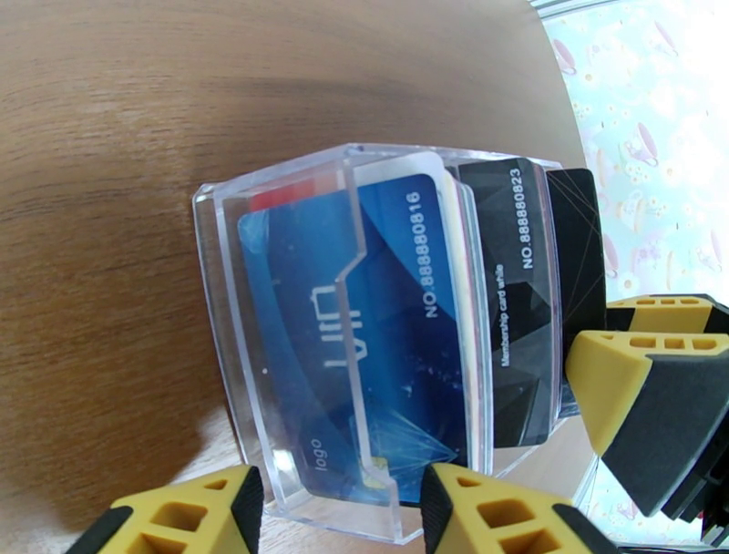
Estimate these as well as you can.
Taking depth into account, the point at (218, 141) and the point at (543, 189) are 0.092m apart.
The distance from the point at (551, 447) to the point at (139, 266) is 0.357m.
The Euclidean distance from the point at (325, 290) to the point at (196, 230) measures 0.043m.
